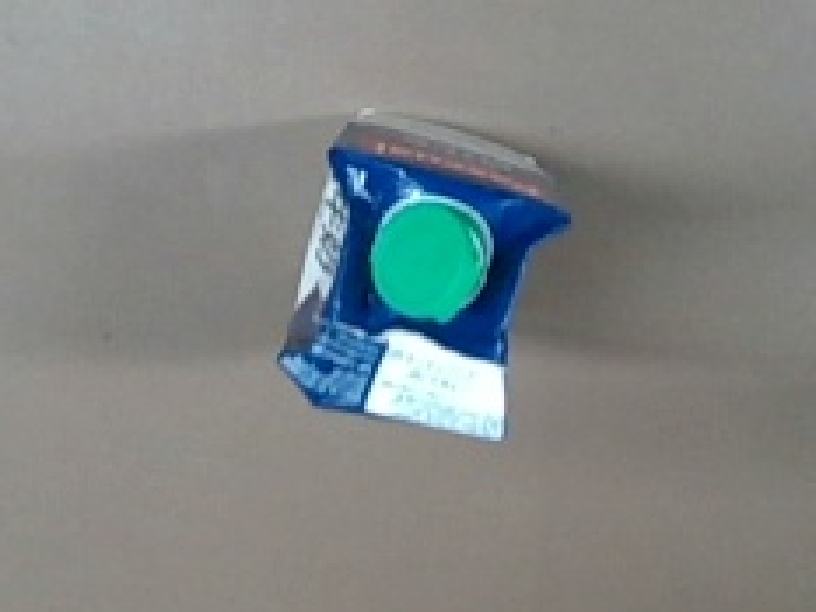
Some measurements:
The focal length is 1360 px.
the green cap span across (millimeters):
30
